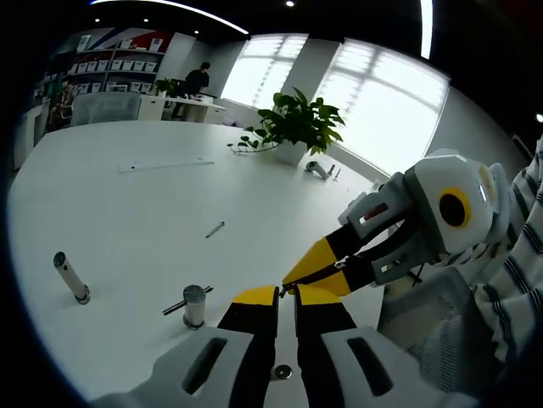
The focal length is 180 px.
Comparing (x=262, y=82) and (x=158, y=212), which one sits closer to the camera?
(x=158, y=212)

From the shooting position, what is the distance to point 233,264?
24.1 centimetres

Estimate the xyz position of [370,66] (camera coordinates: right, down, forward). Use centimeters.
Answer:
(123.0, -199.8, 173.5)

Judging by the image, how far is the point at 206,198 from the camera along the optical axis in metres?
0.348

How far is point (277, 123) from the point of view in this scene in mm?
703

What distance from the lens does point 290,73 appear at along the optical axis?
2.335m

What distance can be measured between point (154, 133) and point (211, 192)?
471 mm

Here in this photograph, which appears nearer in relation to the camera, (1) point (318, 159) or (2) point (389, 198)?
(2) point (389, 198)

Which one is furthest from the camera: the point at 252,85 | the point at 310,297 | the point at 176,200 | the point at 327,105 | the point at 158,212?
the point at 252,85

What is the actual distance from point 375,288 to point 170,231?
1.297 feet

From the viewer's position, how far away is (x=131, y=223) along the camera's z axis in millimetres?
203

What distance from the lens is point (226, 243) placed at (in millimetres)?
271

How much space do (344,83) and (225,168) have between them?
2.473 m

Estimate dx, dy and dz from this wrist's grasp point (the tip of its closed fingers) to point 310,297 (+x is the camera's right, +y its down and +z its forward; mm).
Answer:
(11, -9, -26)

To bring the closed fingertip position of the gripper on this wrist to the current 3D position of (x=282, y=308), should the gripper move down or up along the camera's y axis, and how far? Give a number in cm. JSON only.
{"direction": "down", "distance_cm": 7.4}

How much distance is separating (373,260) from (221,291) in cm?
17.7

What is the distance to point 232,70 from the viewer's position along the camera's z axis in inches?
118.51

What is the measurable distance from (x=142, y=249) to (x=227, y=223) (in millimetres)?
159

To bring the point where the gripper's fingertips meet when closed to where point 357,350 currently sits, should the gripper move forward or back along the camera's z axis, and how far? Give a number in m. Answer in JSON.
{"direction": "back", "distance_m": 0.070}

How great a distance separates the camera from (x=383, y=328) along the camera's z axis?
0.229 m

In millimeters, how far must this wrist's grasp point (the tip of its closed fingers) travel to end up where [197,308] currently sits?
80

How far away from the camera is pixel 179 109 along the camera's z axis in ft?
9.872

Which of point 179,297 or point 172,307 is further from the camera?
point 179,297

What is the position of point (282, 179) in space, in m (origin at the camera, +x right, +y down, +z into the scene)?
(-0.002, -0.097, 0.621)

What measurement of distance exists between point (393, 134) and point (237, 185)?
2.280 metres

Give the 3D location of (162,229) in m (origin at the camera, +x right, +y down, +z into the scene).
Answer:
(-0.186, 0.034, 0.229)

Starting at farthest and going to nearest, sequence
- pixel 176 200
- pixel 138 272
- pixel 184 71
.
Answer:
pixel 184 71 > pixel 176 200 > pixel 138 272
